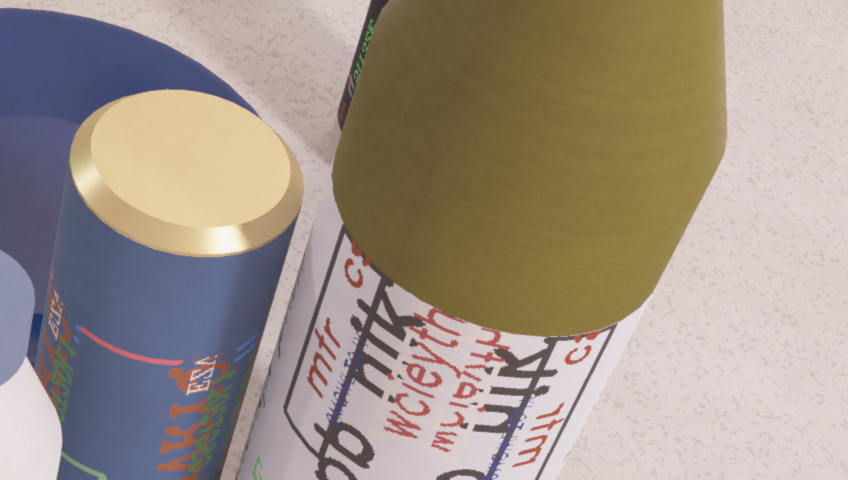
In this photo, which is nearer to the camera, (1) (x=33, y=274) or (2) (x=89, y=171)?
(2) (x=89, y=171)

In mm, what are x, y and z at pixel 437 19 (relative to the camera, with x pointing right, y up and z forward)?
(3, 42, 321)

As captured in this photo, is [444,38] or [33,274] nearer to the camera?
[444,38]

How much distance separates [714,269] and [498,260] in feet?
0.96

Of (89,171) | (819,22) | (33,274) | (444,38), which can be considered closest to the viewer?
(444,38)

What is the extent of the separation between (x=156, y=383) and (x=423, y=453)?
0.07 m

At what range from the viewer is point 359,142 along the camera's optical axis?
1.120ft

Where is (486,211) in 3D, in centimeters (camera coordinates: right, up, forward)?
(1.2, 0.5, 32.1)

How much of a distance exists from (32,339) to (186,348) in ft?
0.38

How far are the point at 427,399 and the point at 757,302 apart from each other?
27.1cm

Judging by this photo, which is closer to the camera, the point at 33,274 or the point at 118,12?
the point at 33,274

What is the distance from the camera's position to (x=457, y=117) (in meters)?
0.32

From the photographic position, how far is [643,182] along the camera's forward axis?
32.0 cm

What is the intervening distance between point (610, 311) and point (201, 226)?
0.09 m

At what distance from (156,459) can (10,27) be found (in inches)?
8.46

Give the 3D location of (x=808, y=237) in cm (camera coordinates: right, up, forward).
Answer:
(14.5, 0.1, 63.5)

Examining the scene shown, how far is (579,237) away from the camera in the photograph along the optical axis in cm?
32.3

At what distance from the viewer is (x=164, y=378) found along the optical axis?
390 millimetres

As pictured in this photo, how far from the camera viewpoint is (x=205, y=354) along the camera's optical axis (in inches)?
15.29

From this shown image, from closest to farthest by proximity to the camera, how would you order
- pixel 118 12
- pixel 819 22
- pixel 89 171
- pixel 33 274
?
pixel 89 171 < pixel 33 274 < pixel 118 12 < pixel 819 22

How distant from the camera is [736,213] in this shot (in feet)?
2.08

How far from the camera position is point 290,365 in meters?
0.39

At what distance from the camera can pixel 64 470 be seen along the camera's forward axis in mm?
420
